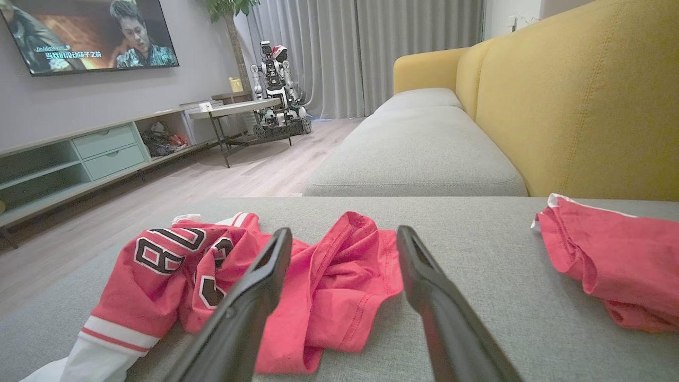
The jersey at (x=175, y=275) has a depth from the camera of 0.26 m.
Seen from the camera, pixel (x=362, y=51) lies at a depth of 3.31 m.
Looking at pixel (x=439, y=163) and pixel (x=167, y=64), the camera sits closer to pixel (x=439, y=163).
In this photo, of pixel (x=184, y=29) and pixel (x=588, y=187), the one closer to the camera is pixel (x=588, y=187).
